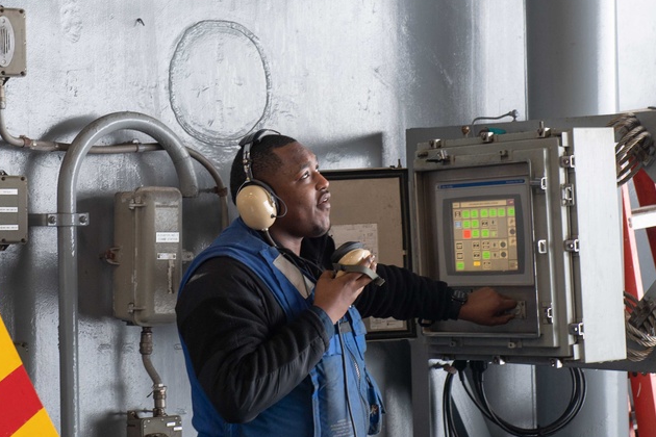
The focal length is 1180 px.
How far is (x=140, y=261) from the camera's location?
3792mm

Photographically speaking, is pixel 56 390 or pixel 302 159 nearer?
pixel 302 159

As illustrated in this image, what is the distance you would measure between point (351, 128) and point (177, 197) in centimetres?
95

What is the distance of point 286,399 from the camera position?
2852mm

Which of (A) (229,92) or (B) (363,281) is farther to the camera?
(A) (229,92)

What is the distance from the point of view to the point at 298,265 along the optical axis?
3.00 metres

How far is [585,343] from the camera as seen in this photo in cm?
338

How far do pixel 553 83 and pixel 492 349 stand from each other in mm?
1374

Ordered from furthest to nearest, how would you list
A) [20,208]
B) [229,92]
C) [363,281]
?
1. [229,92]
2. [20,208]
3. [363,281]

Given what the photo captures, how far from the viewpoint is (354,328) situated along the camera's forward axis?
309 cm

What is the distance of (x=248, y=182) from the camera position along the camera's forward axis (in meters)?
2.99

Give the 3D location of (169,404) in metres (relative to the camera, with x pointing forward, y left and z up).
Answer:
(4.07, 0.55, -0.64)

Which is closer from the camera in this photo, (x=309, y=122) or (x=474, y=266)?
(x=474, y=266)

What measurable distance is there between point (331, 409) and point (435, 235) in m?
0.99

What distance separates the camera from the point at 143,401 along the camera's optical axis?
3.99 metres

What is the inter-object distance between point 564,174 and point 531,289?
1.15ft

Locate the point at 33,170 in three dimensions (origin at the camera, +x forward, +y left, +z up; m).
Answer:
(3.75, 0.94, 0.15)

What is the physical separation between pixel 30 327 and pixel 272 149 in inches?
45.3

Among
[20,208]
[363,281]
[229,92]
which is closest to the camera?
[363,281]

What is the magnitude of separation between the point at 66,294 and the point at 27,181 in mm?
378

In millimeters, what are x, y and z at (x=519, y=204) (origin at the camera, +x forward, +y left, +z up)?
(3404, -551, 41)

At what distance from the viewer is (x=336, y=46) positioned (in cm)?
451

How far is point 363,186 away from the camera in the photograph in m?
4.40
